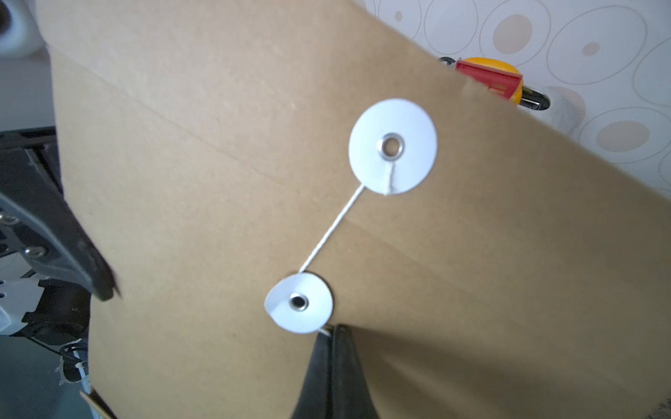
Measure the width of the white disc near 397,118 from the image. Approx. 24 mm
